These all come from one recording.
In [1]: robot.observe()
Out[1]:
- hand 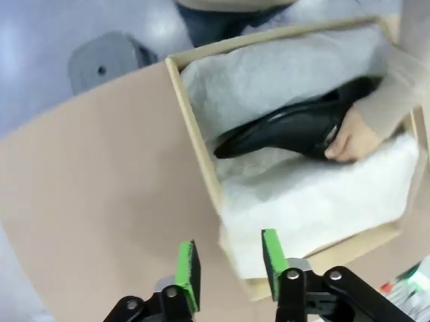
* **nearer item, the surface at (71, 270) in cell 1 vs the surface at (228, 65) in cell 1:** the surface at (228, 65) in cell 1
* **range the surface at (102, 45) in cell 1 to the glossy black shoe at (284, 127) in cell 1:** 1.02 metres
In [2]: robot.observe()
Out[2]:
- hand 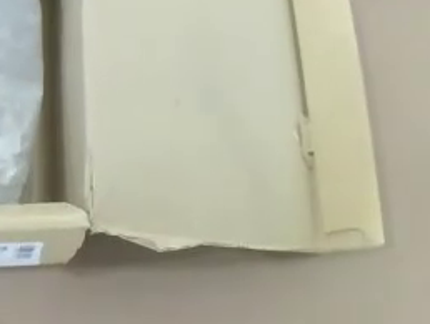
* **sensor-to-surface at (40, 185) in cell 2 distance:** 0.33 metres
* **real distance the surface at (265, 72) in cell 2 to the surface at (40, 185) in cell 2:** 0.16 metres
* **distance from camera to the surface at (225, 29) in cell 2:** 0.36 metres
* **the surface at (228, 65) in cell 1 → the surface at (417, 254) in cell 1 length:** 0.62 metres
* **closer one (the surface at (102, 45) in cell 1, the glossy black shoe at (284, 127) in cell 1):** the glossy black shoe at (284, 127) in cell 1
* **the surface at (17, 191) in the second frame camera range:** 0.29 metres
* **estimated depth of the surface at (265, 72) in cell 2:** 0.39 metres
